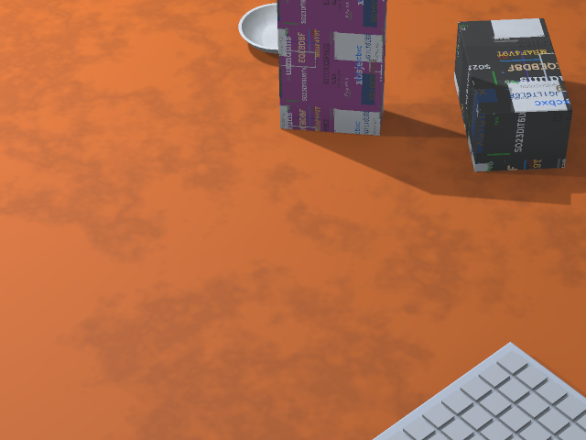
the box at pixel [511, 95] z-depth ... 4.0 ft.
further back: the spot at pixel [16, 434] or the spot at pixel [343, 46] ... The spot at pixel [343, 46].
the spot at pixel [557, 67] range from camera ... 4.1 ft.
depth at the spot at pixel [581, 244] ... 3.8 ft.
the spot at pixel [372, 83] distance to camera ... 4.1 ft.
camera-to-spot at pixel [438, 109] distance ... 4.3 ft.
